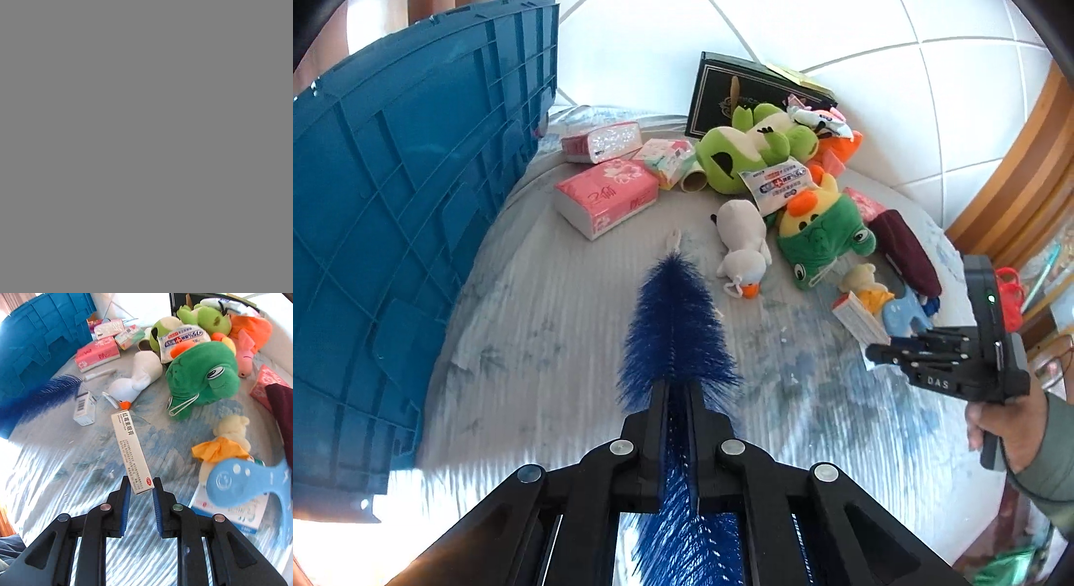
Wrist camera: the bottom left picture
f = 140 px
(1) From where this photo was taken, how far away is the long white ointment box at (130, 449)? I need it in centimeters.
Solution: Depth: 11.4 cm.
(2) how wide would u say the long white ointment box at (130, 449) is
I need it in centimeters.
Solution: Somewhere near 1.7 cm.
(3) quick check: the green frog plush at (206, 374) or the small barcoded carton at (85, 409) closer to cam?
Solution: It looks like the green frog plush is nearer.
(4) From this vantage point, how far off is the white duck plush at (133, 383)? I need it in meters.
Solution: It's 0.218 m away.
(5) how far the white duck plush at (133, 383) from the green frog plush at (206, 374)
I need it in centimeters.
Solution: roughly 12.3 cm
